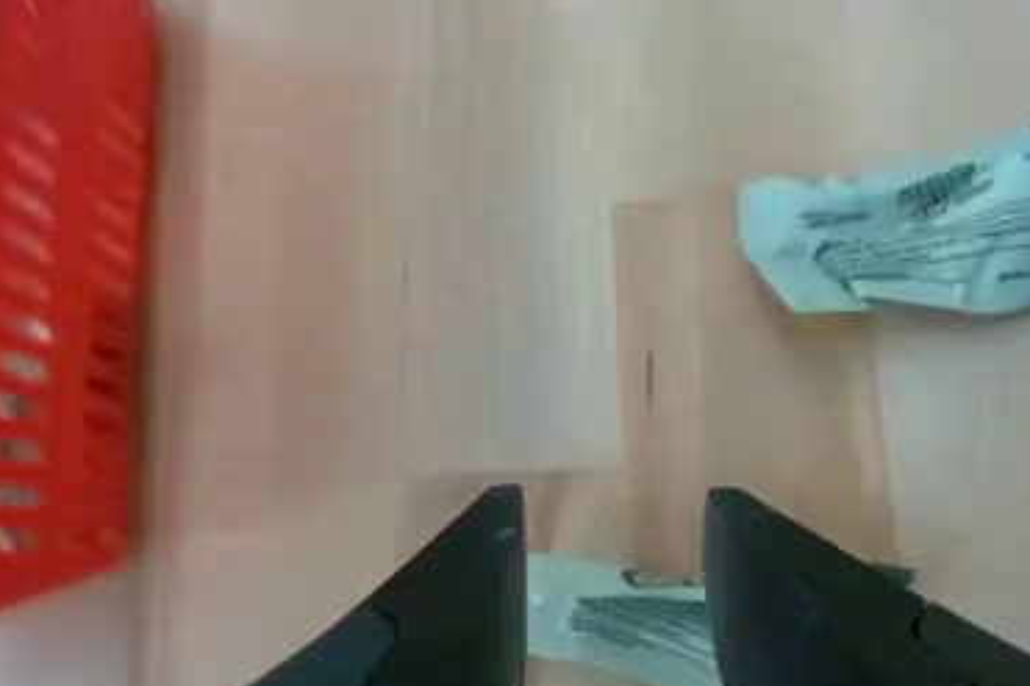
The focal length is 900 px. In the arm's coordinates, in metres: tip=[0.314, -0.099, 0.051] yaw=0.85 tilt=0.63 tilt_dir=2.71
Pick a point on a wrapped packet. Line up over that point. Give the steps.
Wrapped packet: at (626, 620)
Going straight down, the gripper lands at: (650, 548)
Offset right in the image ≈ -0.004 m
Offset up in the image ≈ -0.012 m
Image right, in the arm's axes = (cos(yaw), sin(yaw)) = (cos(0.85), sin(0.85)) = (0.660, 0.751)
Image up, in the arm's axes = (-sin(yaw), cos(yaw)) = (-0.751, 0.660)
Move = offset right × image right + offset up × image up = -0.004 × (0.660, 0.751) + (-0.012) × (-0.751, 0.660) = (0.006, -0.011) m
Target = tip + move = (0.314, -0.099) + (0.006, -0.011) = (0.320, -0.110) m
Distance to move = √(0.006² + (-0.011)²) = 0.013 m
Lined up before moving (within 0.02 m)? 0.013 < 0.02, so yes
